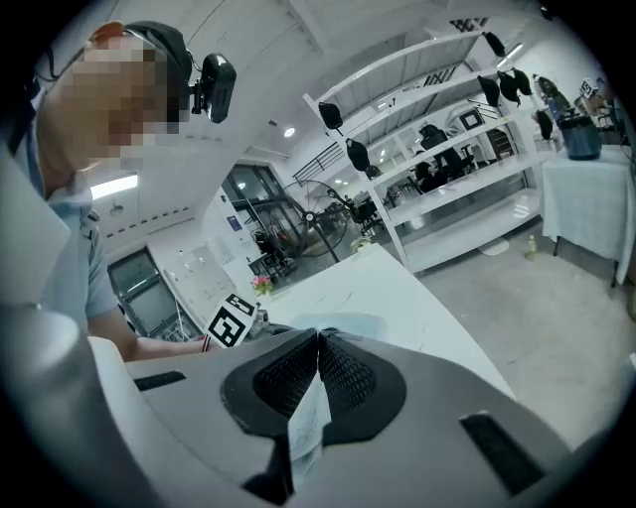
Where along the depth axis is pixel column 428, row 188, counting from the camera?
223.7 centimetres.
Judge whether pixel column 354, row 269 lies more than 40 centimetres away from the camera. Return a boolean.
True
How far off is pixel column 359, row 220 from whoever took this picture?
271.1 centimetres.
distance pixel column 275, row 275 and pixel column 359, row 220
266.8 centimetres.
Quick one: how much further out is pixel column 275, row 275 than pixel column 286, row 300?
342.1 centimetres.
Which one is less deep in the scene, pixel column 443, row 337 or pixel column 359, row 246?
Pixel column 443, row 337.
